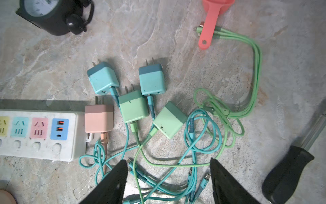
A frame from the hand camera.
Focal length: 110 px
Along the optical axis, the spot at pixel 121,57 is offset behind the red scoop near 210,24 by 47 mm.
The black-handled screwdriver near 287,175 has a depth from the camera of 163 mm.
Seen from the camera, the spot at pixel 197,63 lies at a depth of 213 mm.
